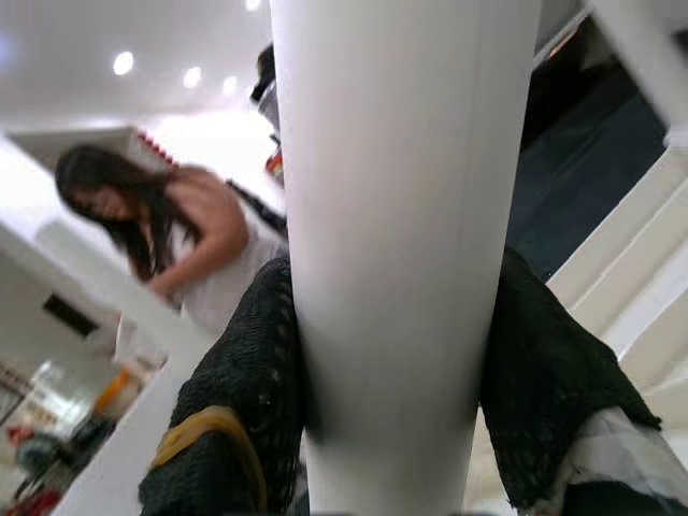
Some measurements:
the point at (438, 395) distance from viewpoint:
0.070 m
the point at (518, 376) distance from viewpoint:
0.067 m
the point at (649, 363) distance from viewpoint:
0.285 m
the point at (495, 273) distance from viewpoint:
0.067 m
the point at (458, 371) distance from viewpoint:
0.069 m
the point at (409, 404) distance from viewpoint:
0.070 m
